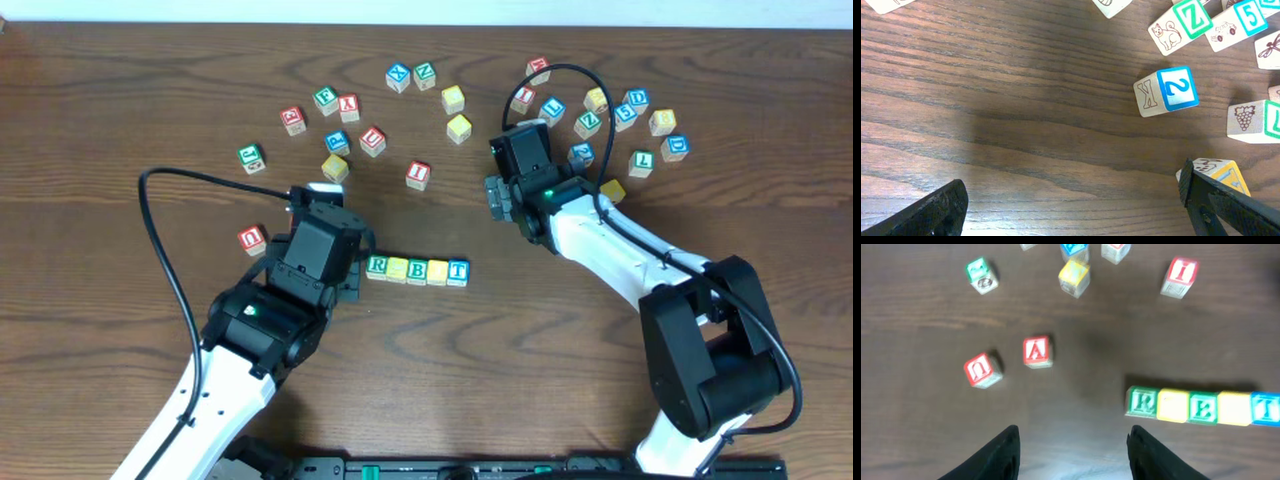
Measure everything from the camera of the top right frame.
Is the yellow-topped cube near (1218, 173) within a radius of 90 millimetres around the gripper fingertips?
Nope
